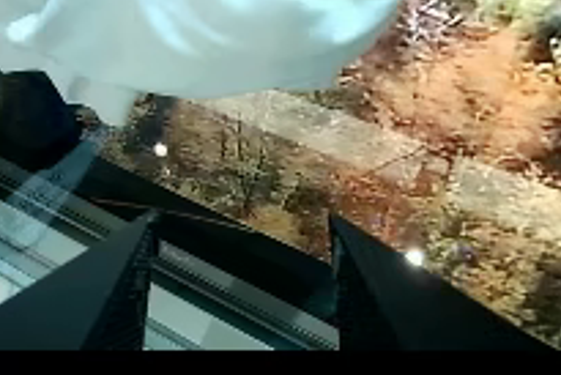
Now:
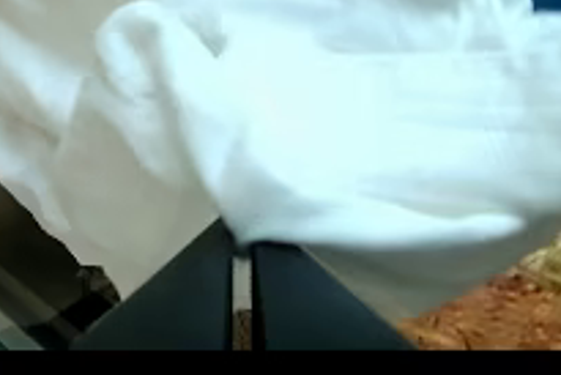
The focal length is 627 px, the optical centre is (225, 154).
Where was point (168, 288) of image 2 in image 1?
on the gripper
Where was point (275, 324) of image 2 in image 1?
on the gripper
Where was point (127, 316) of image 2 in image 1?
on the gripper
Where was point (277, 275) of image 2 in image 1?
on the gripper
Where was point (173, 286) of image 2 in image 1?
on the gripper
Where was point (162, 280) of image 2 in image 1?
on the gripper
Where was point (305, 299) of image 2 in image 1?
on the gripper
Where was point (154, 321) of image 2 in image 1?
on the gripper
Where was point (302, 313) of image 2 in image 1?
on the gripper
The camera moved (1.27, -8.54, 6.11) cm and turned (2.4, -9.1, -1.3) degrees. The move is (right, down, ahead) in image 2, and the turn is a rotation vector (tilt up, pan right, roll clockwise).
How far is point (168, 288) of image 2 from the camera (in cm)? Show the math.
Same point in image 1: it moves with the camera, so can't triangulate
Estimated depth ≈ 11.9 cm
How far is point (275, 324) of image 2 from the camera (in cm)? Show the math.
Same point in image 1: it moves with the camera, so can't triangulate
Estimated depth ≈ 10.7 cm
